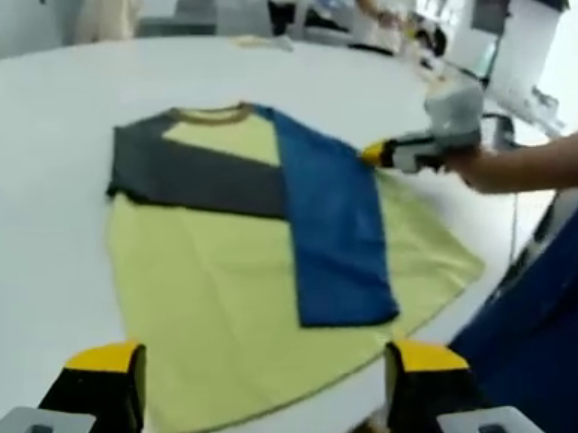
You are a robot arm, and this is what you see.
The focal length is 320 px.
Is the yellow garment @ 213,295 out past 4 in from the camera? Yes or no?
yes
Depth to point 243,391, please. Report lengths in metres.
0.185 m
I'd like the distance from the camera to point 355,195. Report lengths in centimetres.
37.8 cm
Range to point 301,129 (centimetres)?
48.8 cm
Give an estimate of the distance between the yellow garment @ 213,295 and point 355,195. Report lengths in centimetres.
21.6 cm
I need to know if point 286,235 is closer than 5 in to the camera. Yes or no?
no
